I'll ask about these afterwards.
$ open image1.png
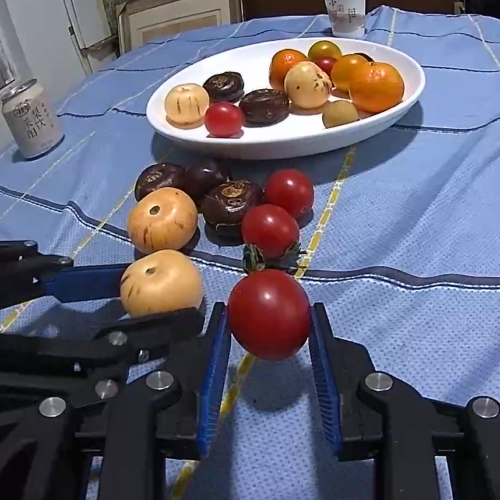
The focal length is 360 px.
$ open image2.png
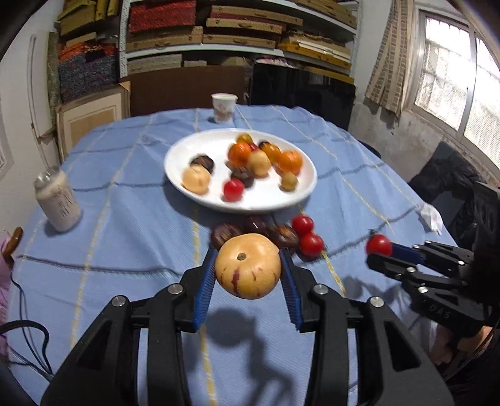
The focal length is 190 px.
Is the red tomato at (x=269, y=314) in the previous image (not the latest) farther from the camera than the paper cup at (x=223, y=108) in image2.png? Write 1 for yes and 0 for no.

0

